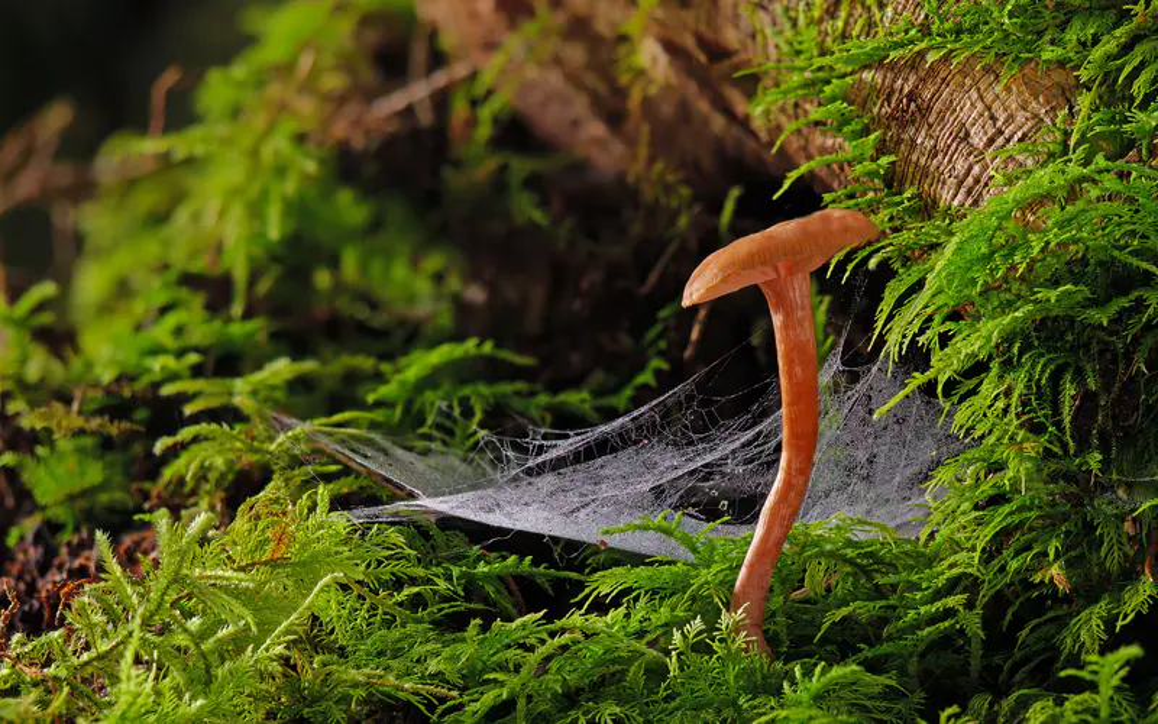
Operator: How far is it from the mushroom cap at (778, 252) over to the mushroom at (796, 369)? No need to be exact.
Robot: ~2 centimeters
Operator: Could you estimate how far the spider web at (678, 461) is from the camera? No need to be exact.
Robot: That's 21 centimeters.
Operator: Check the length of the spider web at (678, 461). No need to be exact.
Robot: Approximately 11 centimeters.
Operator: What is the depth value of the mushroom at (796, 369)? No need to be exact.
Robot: Depth: 17 centimeters.
